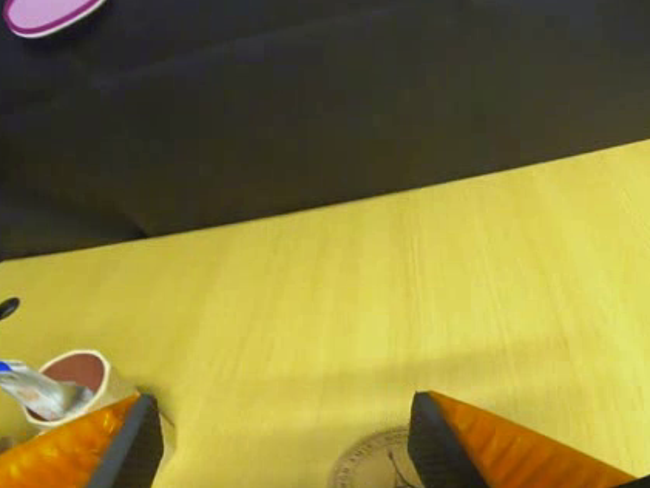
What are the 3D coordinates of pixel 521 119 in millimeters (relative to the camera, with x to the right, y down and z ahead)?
(195, -132, 449)

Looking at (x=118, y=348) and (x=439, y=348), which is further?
(x=118, y=348)

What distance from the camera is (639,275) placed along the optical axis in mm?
328

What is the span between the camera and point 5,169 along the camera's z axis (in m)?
0.518

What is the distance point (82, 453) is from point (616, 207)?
1.459ft

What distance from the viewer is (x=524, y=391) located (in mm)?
294

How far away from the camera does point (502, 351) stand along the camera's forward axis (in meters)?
0.327

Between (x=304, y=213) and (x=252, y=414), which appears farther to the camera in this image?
(x=304, y=213)

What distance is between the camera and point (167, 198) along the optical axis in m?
0.559

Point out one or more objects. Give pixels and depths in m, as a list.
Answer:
- tabletop [521,300]: 0.359 m

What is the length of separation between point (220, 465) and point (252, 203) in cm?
33.7

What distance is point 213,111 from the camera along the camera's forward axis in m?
0.457

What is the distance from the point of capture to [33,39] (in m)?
0.380

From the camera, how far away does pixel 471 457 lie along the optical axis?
0.370 ft

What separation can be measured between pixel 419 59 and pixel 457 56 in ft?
0.116

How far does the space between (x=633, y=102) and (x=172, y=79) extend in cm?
46.0

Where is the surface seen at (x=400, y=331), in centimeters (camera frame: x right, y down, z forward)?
(5.9, 7.7, 37.7)

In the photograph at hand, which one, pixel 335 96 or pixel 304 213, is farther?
pixel 304 213
